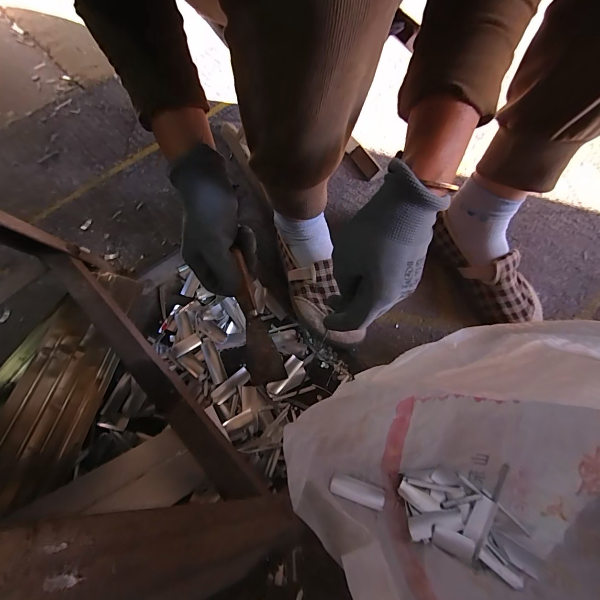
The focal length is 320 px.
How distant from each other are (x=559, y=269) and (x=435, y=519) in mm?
465

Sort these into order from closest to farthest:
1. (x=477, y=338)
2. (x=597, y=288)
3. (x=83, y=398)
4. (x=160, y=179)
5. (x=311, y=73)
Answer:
(x=477, y=338) → (x=311, y=73) → (x=83, y=398) → (x=597, y=288) → (x=160, y=179)

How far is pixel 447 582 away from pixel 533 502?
0.456ft

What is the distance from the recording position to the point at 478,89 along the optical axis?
0.25 metres

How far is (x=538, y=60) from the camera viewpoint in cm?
31.6

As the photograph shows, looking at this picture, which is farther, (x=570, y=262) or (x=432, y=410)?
(x=570, y=262)

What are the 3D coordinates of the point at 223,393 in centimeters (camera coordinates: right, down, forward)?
(-11.0, 13.4, 46.1)

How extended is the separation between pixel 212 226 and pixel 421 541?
1.319 ft

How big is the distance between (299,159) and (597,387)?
0.28 m

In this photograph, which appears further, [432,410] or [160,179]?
[160,179]

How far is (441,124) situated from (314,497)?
14.73 inches

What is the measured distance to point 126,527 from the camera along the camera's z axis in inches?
5.89

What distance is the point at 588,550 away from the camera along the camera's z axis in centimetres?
39.5

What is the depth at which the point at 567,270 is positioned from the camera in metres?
0.57

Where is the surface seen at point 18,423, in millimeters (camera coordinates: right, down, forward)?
(-333, 145, 371)

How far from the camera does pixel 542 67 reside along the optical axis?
0.32 m

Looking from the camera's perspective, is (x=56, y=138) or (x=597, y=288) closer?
(x=597, y=288)

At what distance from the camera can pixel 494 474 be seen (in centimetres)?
37.9

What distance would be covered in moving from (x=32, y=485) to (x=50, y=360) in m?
0.14

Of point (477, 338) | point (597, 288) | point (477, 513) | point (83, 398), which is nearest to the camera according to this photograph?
point (477, 338)

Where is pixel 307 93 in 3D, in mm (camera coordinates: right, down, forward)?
(5, -135, 209)

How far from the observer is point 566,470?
0.39 m

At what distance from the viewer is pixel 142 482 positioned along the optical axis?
36.7 centimetres
